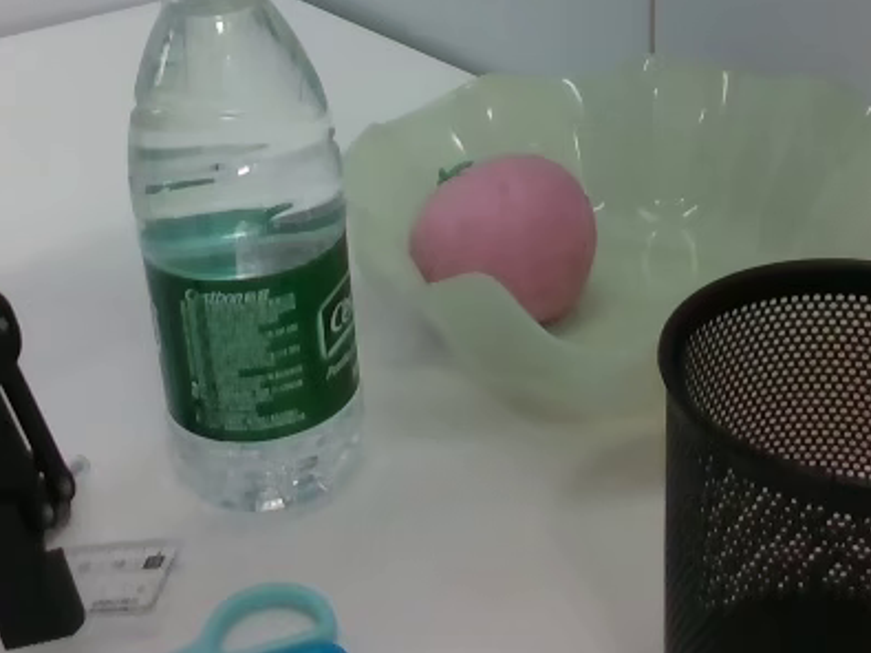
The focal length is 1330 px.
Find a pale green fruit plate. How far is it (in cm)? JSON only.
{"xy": [715, 173], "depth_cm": 53.9}
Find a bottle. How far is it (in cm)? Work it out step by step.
Pixel: (234, 153)
Edge pixels: (135, 212), (341, 195)
Size in pixels = √((341 - 135)² + (212 - 195)²) = 207 px
Real size ≈ 5.7 cm
Distance from the camera = focal length · real size / size in pixels = 1330 · 5.7 / 207 = 36.6 cm
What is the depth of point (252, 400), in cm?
37.8
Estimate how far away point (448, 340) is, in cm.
43.6
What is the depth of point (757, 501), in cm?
25.0
